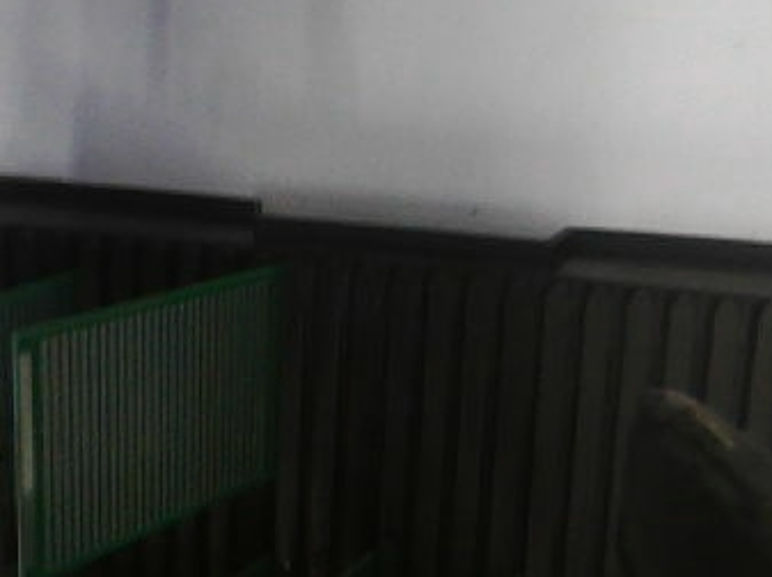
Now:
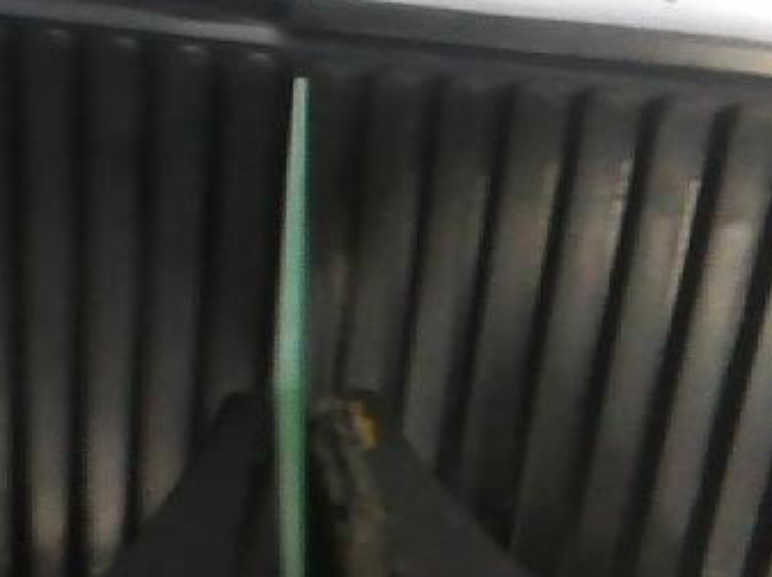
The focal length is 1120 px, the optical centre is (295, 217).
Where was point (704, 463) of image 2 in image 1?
[481, 477]
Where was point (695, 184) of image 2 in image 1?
[453, 317]
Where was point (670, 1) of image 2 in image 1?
[471, 214]
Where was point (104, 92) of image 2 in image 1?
[148, 274]
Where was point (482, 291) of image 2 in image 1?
[349, 378]
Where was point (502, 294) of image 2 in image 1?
[359, 379]
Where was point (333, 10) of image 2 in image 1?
[280, 224]
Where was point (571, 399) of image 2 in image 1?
[403, 439]
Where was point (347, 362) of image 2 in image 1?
[280, 419]
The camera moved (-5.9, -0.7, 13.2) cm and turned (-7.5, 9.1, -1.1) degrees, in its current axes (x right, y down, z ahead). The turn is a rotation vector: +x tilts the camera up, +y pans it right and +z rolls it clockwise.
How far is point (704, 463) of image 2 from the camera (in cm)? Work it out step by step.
Same point in image 1: (481, 477)
Lens distortion: small
Corrected for the turn = (481, 477) rotated by (7.5, -9.1, 1.1) degrees = (296, 325)
Parallax in x = 296 − 704 = -408 px
Pixels from centre = 296 − 295 = 1 px
Depth = (focal length × move right − pixels from centre × move ahead) / parallax = (1120 × (-5.9) − 1 × 13.2) / (-408) = (-6608 − 13.2) / (-408) = -6621.2 / (-408) = 16.2 cm
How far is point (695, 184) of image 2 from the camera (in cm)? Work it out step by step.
Same point in image 1: (453, 317)
Lens distortion: small
Corrected for the turn = (453, 317) rotated by (7.5, -9.1, 1.1) degrees = (273, 171)
Parallax in x = 273 − 695 = -422 px
Pixels from centre = 273 − 295 = -22 px
Depth = (focal length × move right − pixels from centre × move ahead) / parallax = (1120 × (-5.9) − (-22) × 13.2) / (-422) = (-6608 − (-290.4)) / (-422) = -6317.6 / (-422) = 15.0 cm
